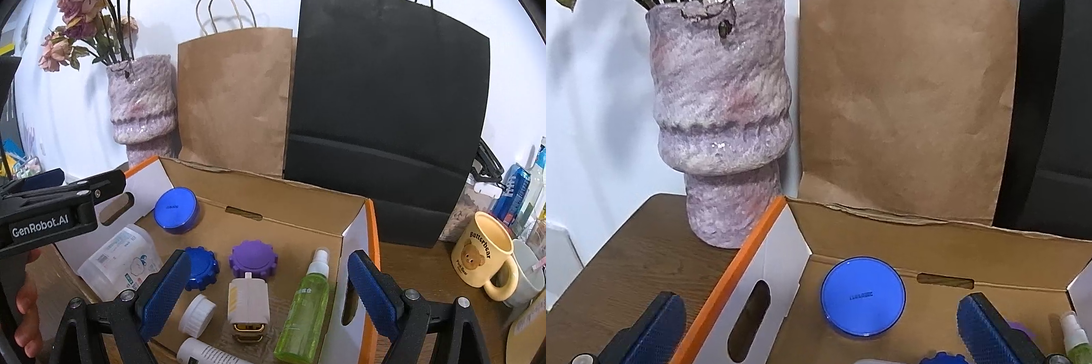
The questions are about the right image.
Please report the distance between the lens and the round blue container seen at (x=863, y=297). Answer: 9.2 in from the camera.
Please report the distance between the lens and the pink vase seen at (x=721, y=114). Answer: 9.1 in from the camera.
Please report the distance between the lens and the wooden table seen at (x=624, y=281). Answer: 10.6 in from the camera.
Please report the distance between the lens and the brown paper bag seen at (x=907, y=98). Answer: 10.2 in from the camera.
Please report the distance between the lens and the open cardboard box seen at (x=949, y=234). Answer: 10.3 in from the camera.
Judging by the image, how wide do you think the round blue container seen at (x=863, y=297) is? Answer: The round blue container seen at (x=863, y=297): about 2.6 in.
